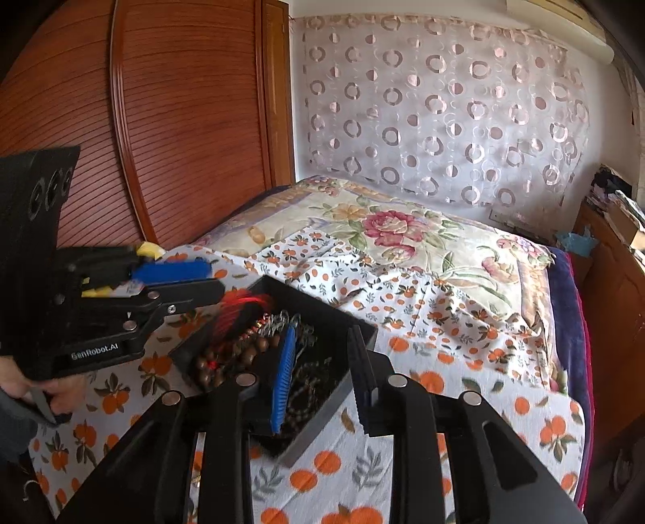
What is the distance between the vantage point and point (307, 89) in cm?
168.9

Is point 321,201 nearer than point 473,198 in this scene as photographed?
Yes

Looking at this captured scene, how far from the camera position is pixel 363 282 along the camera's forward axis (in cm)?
68.2

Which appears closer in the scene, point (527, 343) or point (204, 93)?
point (527, 343)

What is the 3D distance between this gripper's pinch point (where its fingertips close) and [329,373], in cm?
10.0

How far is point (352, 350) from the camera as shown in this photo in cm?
10.1

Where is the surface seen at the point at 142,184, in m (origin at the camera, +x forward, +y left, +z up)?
(0.668, 0.625, 0.306)

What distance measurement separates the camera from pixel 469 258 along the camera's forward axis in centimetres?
79.9

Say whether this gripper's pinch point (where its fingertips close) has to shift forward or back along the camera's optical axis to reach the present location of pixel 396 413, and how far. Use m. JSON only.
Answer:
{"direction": "back", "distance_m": 0.064}

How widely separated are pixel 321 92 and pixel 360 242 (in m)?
1.571

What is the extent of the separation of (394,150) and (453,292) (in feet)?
4.706

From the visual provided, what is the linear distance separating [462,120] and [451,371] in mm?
1779

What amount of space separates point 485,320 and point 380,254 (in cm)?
41.9

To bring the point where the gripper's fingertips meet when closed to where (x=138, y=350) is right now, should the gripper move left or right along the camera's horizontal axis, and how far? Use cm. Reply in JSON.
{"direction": "left", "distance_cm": 8.6}

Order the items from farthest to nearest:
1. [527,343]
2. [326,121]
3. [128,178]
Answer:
1. [326,121]
2. [128,178]
3. [527,343]

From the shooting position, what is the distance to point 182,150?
0.764 metres

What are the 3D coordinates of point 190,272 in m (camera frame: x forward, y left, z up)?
(0.162, 0.093, -0.001)

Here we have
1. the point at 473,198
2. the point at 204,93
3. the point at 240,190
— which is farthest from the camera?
the point at 473,198

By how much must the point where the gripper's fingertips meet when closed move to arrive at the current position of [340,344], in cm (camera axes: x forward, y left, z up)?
(9.1, -1.7, -3.0)

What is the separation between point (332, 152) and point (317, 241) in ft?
4.562

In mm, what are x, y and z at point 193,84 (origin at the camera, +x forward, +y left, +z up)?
(660, 490, 723)

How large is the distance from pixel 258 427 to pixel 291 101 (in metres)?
2.346

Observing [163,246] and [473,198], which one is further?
[473,198]

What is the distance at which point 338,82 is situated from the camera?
5.055ft

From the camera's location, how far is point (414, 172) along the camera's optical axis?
5.584ft

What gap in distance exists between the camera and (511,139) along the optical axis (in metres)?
1.141

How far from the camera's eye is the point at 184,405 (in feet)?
0.203
